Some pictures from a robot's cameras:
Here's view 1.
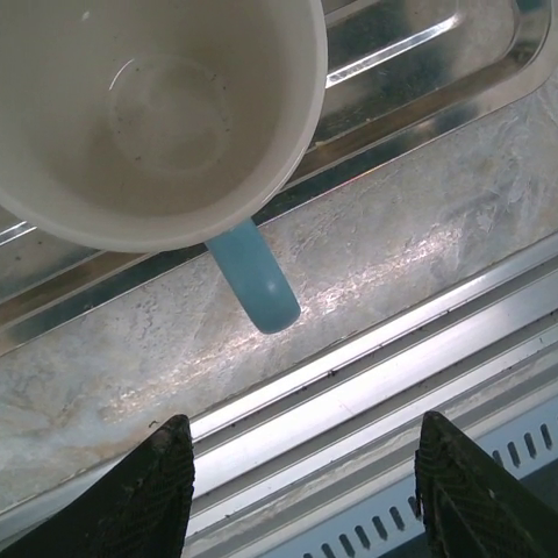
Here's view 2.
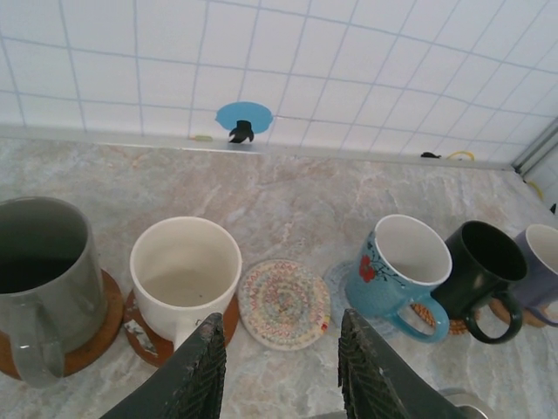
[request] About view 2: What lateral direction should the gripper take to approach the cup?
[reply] right
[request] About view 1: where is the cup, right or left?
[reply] left
